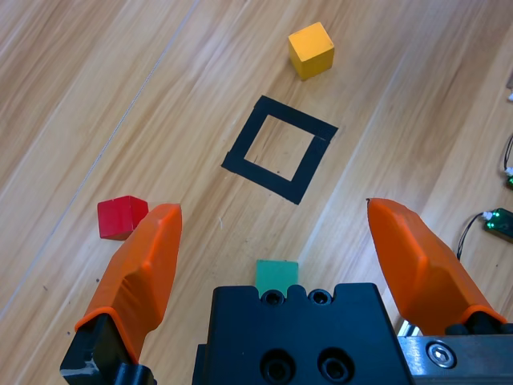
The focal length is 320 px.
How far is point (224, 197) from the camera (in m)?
0.37
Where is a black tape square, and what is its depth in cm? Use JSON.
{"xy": [244, 135], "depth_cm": 38.1}
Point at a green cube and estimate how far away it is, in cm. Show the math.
Pixel: (276, 275)
Edge pixels: (255, 277), (297, 277)
Size in the image = 297 - 255 = 42 px
Physical size ≈ 4.0 cm
Depth = focal length × physical size / size in the image = 320 × 4.0 / 42 = 30.5 cm
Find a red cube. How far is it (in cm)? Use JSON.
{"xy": [121, 217], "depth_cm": 33.9}
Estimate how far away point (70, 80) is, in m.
0.44
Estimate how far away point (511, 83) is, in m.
0.34
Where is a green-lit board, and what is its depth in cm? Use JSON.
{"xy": [501, 225], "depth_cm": 30.2}
